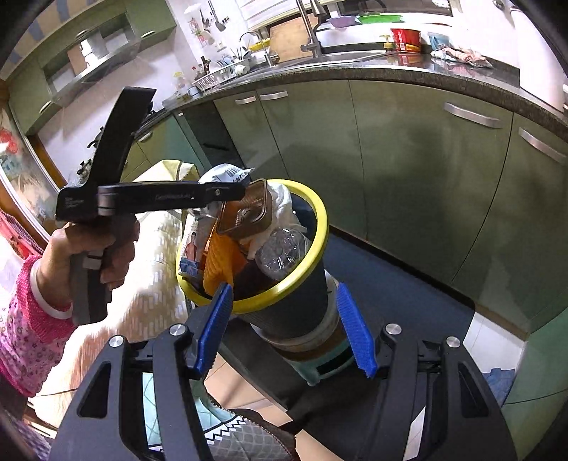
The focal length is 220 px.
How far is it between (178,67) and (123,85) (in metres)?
0.66

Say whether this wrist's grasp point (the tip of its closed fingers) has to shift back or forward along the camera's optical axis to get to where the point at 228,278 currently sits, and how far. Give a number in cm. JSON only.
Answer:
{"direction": "forward", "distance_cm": 10.1}

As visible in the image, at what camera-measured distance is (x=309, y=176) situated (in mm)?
880

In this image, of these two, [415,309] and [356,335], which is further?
[415,309]

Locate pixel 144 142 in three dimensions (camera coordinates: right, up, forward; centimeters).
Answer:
(-115.7, 77.2, 145.7)

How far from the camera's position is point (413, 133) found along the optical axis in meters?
0.41

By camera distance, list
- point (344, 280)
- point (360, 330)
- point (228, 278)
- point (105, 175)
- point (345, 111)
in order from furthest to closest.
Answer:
point (344, 280), point (345, 111), point (228, 278), point (105, 175), point (360, 330)

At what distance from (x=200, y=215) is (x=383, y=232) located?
725 mm

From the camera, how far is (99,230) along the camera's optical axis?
4.68 inches

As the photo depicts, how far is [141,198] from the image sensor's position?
0.12 meters

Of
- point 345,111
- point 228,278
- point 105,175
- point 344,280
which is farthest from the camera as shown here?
point 344,280

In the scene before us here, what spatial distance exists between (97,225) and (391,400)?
0.19 meters

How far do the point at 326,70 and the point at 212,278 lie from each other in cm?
55.6

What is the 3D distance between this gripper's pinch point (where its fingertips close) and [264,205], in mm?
130

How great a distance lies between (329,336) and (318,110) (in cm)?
62.8

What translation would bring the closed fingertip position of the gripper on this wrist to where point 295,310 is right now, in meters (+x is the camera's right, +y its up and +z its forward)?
(0.019, -0.080, 0.188)

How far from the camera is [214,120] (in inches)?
43.37

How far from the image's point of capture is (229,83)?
0.96 metres

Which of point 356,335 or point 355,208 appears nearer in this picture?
point 356,335

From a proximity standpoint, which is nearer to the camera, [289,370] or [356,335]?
[356,335]

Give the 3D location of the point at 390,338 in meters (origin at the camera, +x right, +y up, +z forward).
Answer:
(0.041, -0.040, 0.068)

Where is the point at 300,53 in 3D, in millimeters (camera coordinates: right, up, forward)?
(102, 981, 889)

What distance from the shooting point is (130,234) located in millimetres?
155

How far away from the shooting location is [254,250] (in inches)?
9.78

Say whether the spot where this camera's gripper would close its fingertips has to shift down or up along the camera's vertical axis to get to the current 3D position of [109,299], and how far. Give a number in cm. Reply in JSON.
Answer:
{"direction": "down", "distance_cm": 2.6}

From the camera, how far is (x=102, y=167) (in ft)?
0.37

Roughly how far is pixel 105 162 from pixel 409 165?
611 mm
